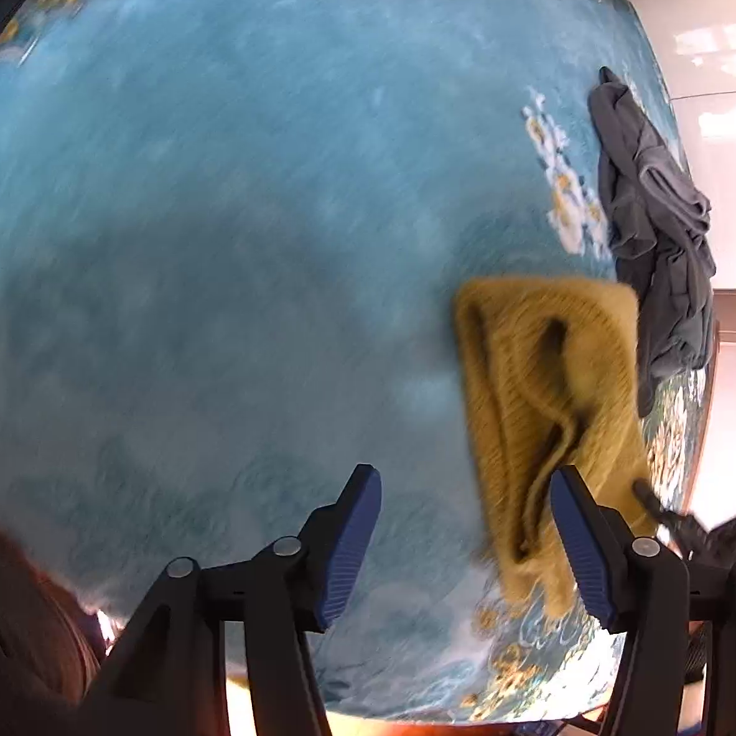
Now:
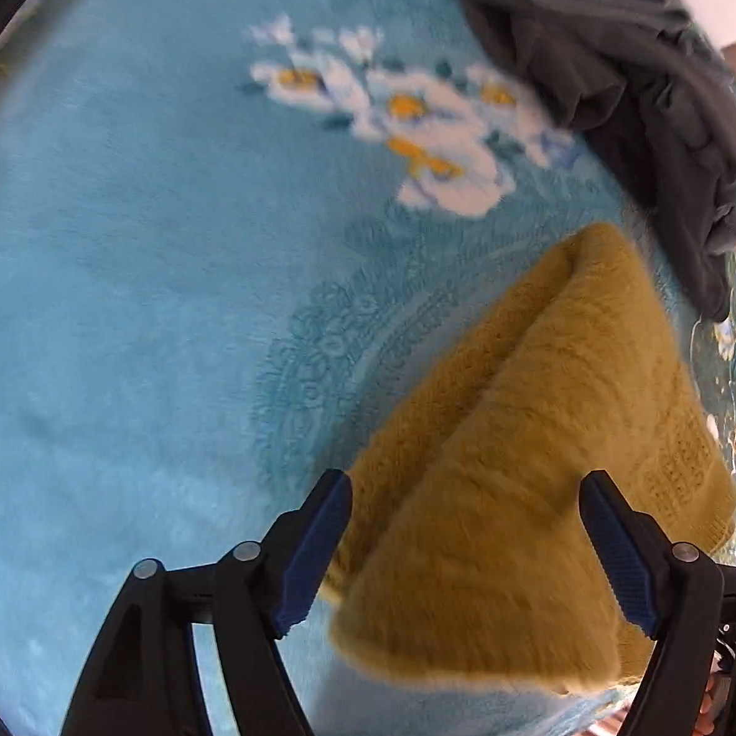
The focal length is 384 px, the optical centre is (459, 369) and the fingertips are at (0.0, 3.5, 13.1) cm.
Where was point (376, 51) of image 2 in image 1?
[564, 148]
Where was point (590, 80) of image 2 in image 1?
[641, 231]
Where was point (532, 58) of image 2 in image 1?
[619, 205]
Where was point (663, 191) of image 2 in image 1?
[646, 309]
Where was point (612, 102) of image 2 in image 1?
[644, 250]
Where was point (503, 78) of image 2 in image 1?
[599, 205]
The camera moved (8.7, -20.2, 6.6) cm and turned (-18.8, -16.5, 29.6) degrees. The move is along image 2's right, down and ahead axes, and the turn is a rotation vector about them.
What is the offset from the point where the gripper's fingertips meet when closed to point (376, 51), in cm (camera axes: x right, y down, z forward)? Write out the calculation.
In image 1: (564, 148)
Lens distortion: noticeable, but triangulation still works here
With the camera's turn undone = (564, 148) rotated by (18.8, 16.5, -29.6) degrees = (522, -177)
Shift in y = -177 - 51 = -228 px
Pixels from centre = -177 - 369 = -546 px
Depth = (focal length · move down - pixels from centre · move ahead) / shift = (384 · (-20.2) - (-546) · 6.6) / (-228) = (-7756.8 - (-3603.6)) / (-228) = -4153.2 / (-228) = 18.2 cm
Right of the camera ≈ -5.4 cm
Down from the camera ≈ -20.7 cm
Offset = (right, down, depth) - fingertips = (-5.4, -20.7, 18.2) - (0.0, 3.5, 13.1) = (-5.4, -24.2, 5.1) cm
Would the fingertips close on that exact spot? no
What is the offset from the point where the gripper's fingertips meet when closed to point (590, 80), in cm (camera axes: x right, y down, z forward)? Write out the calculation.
In image 1: (641, 231)
Lens distortion: noticeable, but triangulation still works here
With the camera's turn undone = (641, 231) rotated by (18.8, 16.5, -29.6) degrees = (686, -140)
Shift in y = -140 - 80 = -220 px
Pixels from centre = -140 - 369 = -509 px
Depth = (focal length · move down - pixels from centre · move ahead) / shift = (384 · (-20.2) - (-509) · 6.6) / (-220) = (-7756.8 - (-3359.4)) / (-220) = -4397.4 / (-220) = 20.0 cm
Right of the camera ≈ 9.1 cm
Down from the camera ≈ -20.2 cm
Offset = (right, down, depth) - fingertips = (9.1, -20.2, 20.0) - (0.0, 3.5, 13.1) = (9.1, -23.7, 6.9) cm
Would the fingertips close on that exact spot? no
